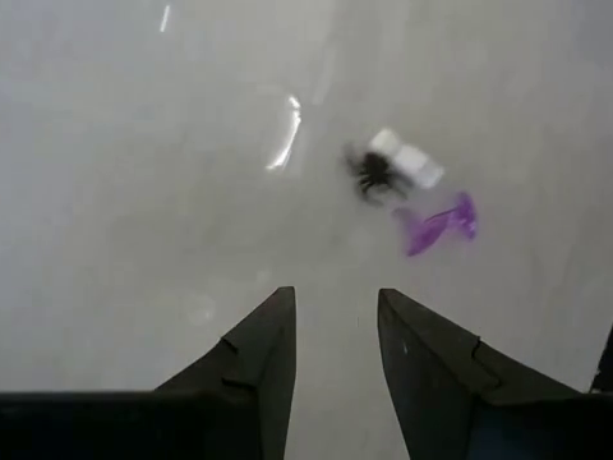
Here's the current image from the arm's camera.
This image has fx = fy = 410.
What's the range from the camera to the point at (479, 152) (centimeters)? 20.6 cm.
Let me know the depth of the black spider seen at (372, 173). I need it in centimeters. 19.2 cm.
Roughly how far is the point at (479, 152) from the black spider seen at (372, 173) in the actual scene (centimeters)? 5.8 cm.
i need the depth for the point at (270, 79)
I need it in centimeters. 18.1 cm.
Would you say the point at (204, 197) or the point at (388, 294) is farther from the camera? The point at (204, 197).
